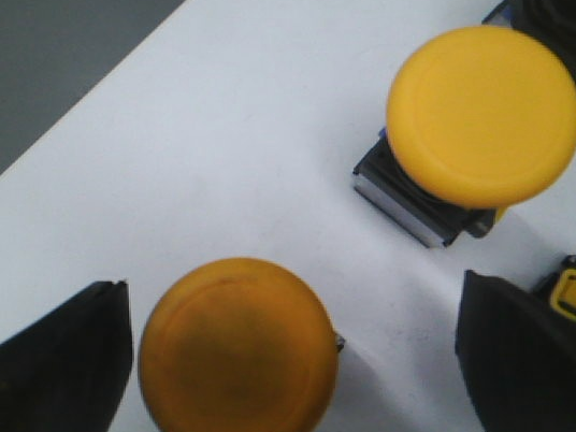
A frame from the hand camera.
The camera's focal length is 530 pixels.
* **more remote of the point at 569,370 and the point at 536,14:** point at 536,14
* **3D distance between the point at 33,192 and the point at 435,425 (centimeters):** 15
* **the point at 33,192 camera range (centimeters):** 18
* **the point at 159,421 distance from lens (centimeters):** 10
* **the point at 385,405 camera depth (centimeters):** 17
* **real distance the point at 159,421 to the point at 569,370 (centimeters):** 7
